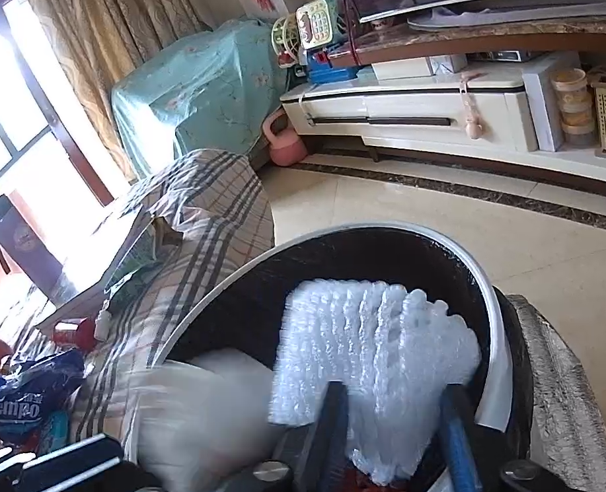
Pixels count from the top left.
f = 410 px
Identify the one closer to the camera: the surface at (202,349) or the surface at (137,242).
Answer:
surface at (202,349)
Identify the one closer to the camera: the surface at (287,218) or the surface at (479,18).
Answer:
surface at (479,18)
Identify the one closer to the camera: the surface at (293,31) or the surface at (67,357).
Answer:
surface at (67,357)
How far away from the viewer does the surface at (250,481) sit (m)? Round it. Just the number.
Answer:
0.07
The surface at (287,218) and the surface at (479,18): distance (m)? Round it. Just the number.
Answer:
0.93
